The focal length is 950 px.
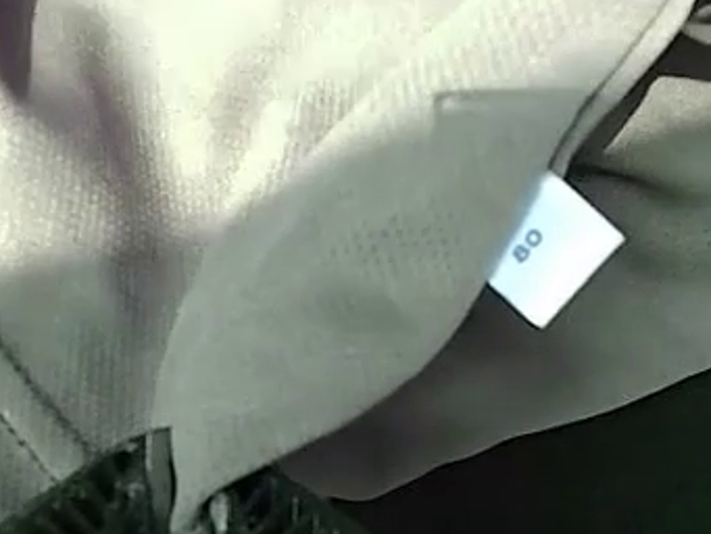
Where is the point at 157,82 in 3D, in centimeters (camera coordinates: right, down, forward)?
(-3.3, -3.1, 15.9)

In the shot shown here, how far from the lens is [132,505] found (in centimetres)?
11.6

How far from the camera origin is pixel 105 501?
116 mm

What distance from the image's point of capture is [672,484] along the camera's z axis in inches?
9.11

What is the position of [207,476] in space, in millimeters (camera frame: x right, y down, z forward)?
(-20, 28, 123)

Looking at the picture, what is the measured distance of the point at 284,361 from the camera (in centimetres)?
12.7

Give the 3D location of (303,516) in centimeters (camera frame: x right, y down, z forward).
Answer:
(-0.6, 3.1, 11.4)

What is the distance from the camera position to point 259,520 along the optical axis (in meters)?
0.117

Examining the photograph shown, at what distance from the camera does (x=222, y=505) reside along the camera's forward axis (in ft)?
0.396

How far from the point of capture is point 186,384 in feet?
0.415

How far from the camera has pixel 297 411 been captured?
0.126 meters

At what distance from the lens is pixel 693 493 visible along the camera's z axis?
0.233 m
